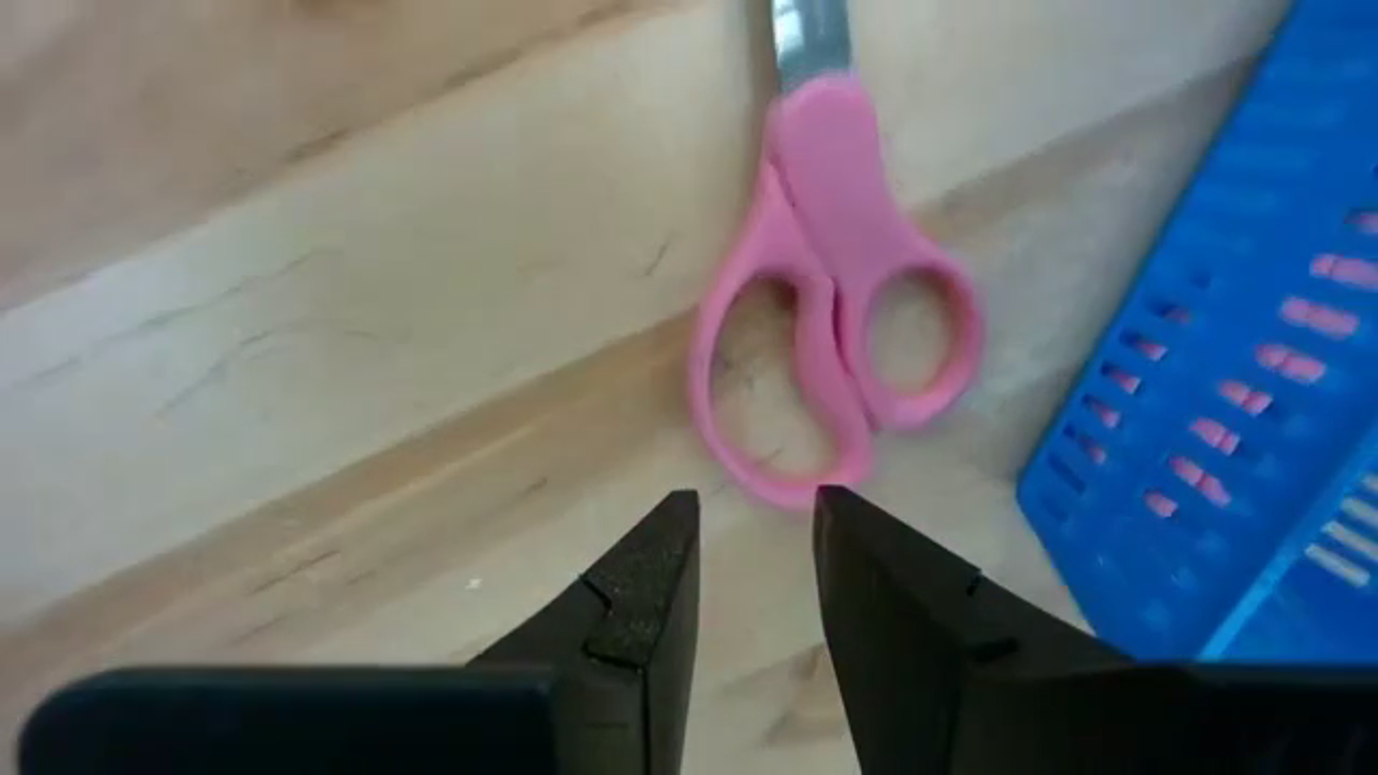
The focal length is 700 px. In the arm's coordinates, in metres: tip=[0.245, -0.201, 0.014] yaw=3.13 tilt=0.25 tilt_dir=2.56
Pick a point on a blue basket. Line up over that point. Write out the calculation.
Blue basket: pixel (1198, 485)
Spot straight below the gripper: (720, 434)
Gap right in the image ≈ 0.073 m
Gap up in the image ≈ 0.001 m
Image right, in the arm's axes = (cos(yaw), sin(yaw)) = (cos(3.13), sin(3.13)) = (-1.000, 0.012)
Image up, in the arm's axes = (-sin(yaw), cos(yaw)) = (-0.012, -1.000)
Move = gap right × image right + gap up × image up = 0.073 × (-1.000, 0.012) + 0.001 × (-0.012, -1.000) = (-0.073, 0.000) m
Goal = tip + move = (0.245, -0.201) + (-0.073, 0.000) = (0.172, -0.201) m
Length of the move = √((-0.073)² + 0.000²) = 0.073 m
Lined up before the move (within 0.02 m)? 0.073 ≥ 0.02, so no
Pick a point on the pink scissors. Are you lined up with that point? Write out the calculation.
Pink scissors: pixel (830, 240)
Spot straight below the gripper: (720, 434)
Gap right in the image ≈ 0.019 m
Gap up in the image ≈ 0.035 m
Image right, in the arm's axes = (cos(yaw), sin(yaw)) = (cos(3.13), sin(3.13)) = (-1.000, 0.012)
Image up, in the arm's axes = (-sin(yaw), cos(yaw)) = (-0.012, -1.000)
Move = gap right × image right + gap up × image up = 0.019 × (-1.000, 0.012) + 0.035 × (-0.012, -1.000) = (-0.019, -0.035) m
Goal = tip + move = (0.245, -0.201) + (-0.019, -0.035) = (0.226, -0.236) m
Length of the move = √((-0.019)² + (-0.035)²) = 0.040 m
Lined up (within 0.02 m)? 0.040 ≥ 0.02, so no
